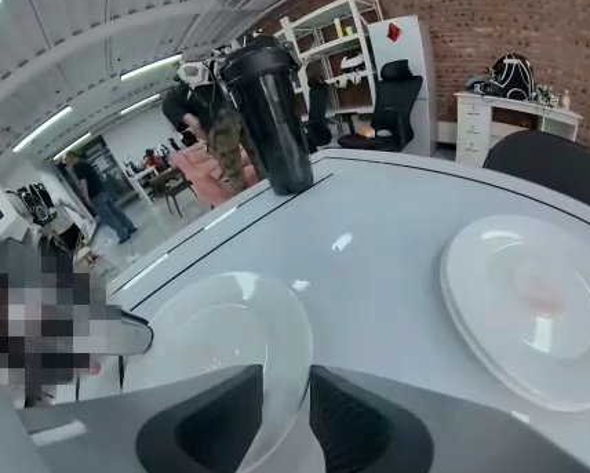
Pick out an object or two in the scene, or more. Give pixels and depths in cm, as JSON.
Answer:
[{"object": "black bottle", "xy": [270, 111], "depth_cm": 23.6}]

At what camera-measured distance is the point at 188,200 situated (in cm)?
344.4

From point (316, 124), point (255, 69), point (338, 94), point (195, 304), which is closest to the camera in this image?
point (195, 304)

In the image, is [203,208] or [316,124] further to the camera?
[203,208]

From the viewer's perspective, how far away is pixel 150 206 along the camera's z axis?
4.119 meters

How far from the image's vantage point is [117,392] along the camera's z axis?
115 millimetres

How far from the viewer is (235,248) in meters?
0.238

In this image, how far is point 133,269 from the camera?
28.4 centimetres

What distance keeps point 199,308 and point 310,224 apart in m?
0.145

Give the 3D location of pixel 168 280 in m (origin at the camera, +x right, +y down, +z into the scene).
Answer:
(-0.154, 0.051, 0.227)

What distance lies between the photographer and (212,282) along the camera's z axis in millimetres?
155

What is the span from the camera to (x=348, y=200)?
255 mm

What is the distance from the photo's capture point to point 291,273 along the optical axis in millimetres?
179

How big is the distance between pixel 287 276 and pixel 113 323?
14.2cm

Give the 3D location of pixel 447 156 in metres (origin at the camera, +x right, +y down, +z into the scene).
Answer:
(1.780, -0.980, 2.125)

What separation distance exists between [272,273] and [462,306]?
148 mm

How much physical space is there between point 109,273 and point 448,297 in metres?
3.379
